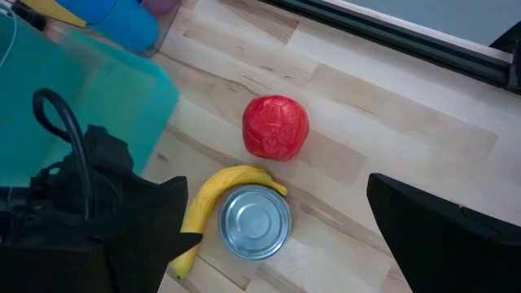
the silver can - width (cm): 8.4
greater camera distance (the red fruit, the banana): banana
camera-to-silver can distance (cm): 31.2
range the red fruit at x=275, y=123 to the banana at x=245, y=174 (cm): 8.1
